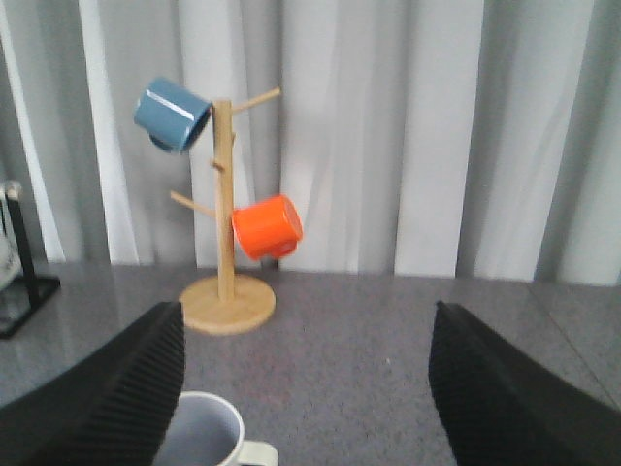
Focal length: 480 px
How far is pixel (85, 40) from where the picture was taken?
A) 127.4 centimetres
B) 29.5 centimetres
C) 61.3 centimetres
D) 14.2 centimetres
C
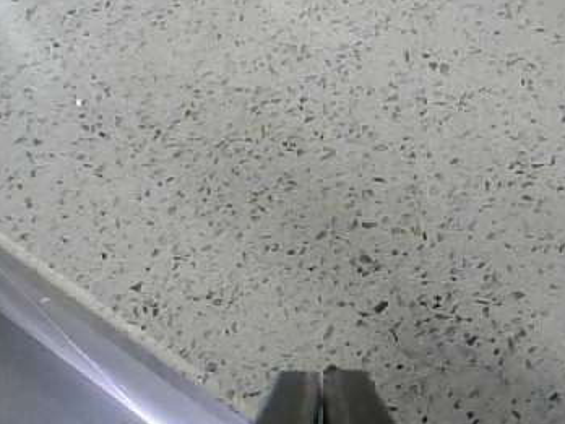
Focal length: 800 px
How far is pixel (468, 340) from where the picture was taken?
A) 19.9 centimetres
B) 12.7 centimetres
A
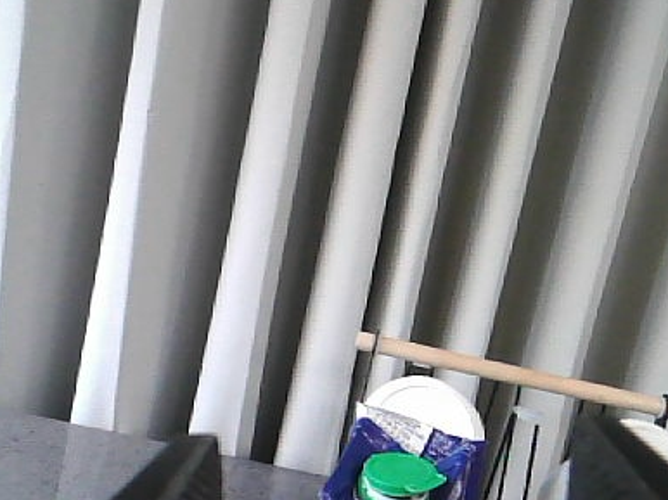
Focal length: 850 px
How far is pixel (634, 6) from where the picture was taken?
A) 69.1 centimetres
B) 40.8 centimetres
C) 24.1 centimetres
A
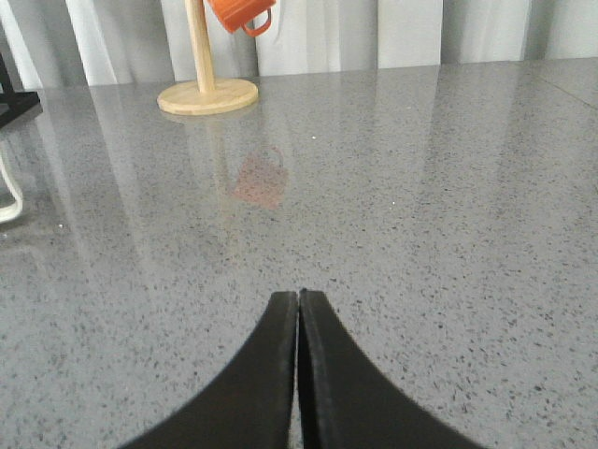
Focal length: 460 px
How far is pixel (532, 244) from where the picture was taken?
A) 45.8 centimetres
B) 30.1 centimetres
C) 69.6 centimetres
B
